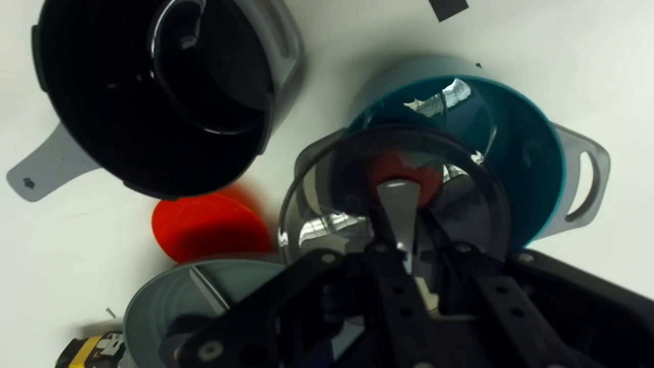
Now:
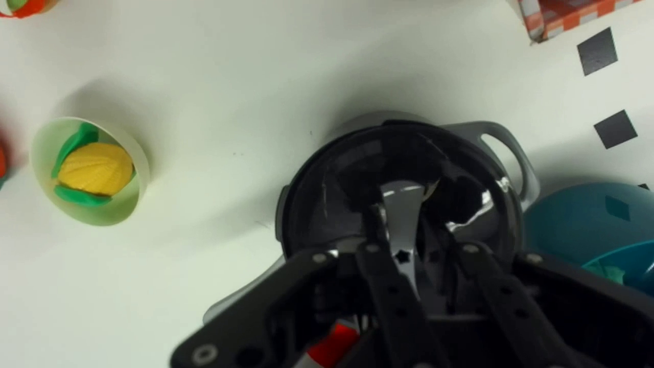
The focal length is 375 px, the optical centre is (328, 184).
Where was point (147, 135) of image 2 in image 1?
out of view
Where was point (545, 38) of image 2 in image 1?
out of view
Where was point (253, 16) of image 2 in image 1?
out of view
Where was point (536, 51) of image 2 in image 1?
out of view
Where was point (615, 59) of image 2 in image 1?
out of view
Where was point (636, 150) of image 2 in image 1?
[468, 18]
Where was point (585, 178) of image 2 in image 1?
[421, 52]
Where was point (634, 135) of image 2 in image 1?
[465, 0]
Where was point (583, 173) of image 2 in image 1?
[418, 46]
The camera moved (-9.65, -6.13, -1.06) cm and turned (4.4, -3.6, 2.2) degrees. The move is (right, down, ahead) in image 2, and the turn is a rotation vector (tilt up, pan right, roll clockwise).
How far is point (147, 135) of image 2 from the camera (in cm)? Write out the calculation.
Match in image 1: out of view, so can't triangulate
Depth by eye ≈ 27.7 cm
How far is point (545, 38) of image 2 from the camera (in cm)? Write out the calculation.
Match in image 1: out of view, so can't triangulate
Depth by eye ≈ 12.7 cm
